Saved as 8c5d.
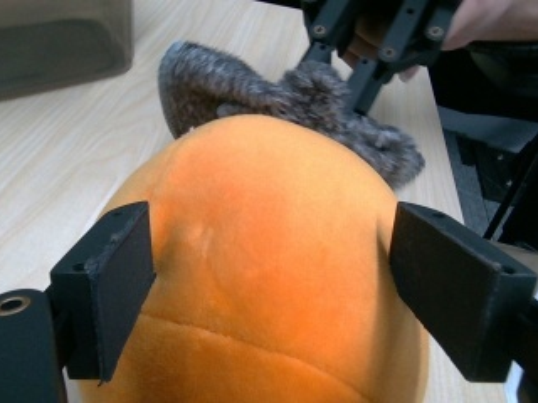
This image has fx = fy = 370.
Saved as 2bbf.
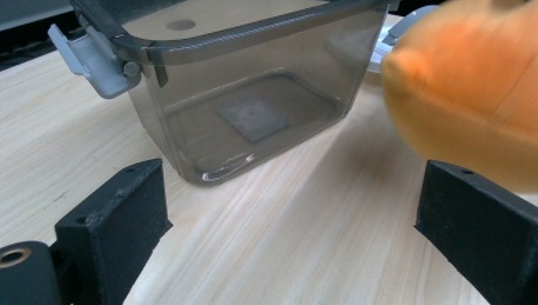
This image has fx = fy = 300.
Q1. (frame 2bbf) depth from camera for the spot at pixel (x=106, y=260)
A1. Its depth is about 6.3 centimeters.

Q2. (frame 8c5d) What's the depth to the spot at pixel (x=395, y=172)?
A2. Somewhere near 18.5 centimeters.

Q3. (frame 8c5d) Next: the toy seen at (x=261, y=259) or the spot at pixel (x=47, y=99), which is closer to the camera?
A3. The toy seen at (x=261, y=259) is nearer.

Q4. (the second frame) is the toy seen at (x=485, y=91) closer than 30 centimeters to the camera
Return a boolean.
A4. True

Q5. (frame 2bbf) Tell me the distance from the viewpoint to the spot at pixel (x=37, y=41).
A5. Around 193.5 centimeters.

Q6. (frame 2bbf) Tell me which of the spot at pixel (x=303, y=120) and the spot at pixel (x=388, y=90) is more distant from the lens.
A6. The spot at pixel (x=303, y=120) is farther.

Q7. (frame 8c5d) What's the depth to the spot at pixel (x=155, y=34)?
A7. The depth is 36.2 centimeters.

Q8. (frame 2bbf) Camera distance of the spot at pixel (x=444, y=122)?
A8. I'd estimate 15.4 centimeters.

